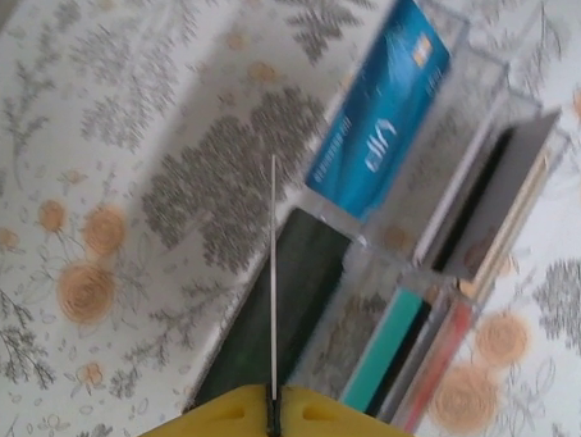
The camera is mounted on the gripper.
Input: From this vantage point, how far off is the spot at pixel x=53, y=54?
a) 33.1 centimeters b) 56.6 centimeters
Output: a
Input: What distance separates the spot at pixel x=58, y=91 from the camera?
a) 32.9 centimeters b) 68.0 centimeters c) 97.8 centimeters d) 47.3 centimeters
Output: a
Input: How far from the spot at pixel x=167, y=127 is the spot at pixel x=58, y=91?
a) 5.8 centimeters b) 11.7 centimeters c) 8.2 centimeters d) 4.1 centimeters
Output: c
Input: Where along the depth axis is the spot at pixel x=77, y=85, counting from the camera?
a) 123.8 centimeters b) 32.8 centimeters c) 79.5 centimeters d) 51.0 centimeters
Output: b
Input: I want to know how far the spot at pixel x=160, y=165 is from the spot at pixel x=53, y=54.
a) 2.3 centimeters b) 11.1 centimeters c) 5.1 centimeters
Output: b
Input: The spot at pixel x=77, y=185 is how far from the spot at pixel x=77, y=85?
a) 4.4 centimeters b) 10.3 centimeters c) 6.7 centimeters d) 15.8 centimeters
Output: c
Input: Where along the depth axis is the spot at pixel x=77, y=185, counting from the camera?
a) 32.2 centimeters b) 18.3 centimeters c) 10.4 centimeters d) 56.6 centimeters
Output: a
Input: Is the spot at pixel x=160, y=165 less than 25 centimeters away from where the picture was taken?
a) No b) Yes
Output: a
